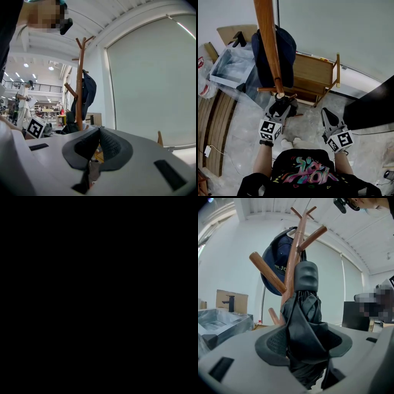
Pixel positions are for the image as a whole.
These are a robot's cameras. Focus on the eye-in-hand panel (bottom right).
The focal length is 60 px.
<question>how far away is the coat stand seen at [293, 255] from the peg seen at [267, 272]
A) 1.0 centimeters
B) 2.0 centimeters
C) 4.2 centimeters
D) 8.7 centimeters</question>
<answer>D)</answer>
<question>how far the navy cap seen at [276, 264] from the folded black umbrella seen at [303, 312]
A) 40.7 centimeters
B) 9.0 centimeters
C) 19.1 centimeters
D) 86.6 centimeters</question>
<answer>C)</answer>
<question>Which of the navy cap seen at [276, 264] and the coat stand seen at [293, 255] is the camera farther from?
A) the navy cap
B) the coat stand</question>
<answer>A)</answer>
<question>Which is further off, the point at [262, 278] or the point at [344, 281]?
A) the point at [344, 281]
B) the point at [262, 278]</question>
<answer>A)</answer>
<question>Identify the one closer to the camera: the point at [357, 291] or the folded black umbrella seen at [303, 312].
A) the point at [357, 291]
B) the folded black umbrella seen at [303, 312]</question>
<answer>B)</answer>
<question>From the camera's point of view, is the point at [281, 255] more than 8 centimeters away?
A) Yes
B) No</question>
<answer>A)</answer>
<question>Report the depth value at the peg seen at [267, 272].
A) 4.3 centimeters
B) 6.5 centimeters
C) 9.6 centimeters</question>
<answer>C)</answer>
